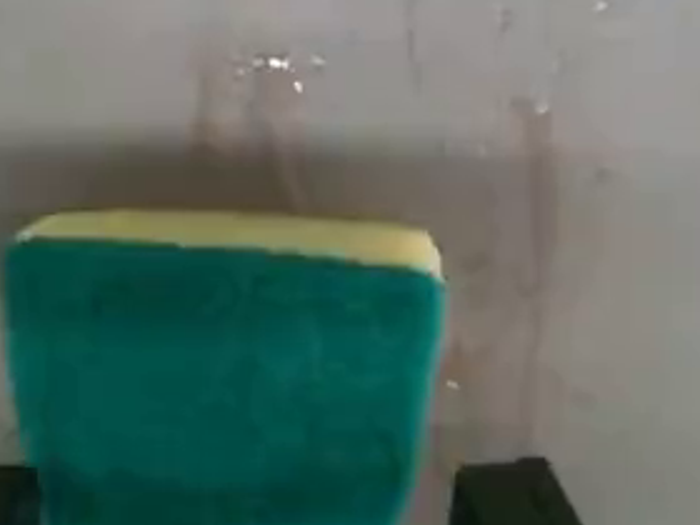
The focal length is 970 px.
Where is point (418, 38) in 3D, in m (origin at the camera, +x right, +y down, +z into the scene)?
(0.012, -0.039, 0.166)

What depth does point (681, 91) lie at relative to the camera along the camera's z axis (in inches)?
6.69

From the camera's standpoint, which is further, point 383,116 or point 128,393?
point 383,116

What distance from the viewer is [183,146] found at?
16.9 cm

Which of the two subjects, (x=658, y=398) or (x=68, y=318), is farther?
(x=658, y=398)

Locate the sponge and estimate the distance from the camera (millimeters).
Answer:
(211, 478), 153 millimeters

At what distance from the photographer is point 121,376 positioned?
0.148 m

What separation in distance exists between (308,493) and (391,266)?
0.039 meters

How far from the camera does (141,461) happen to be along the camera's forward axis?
0.152 meters

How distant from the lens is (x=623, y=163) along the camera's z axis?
0.568 ft

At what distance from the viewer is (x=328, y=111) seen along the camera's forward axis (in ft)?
0.553

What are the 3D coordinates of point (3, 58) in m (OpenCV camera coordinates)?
(-0.060, -0.036, 0.164)

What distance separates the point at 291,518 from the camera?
156 millimetres

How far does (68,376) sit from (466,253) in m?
0.072

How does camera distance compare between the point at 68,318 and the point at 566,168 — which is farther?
the point at 566,168

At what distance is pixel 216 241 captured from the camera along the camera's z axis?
14.7 cm

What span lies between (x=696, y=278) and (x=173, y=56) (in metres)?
0.102
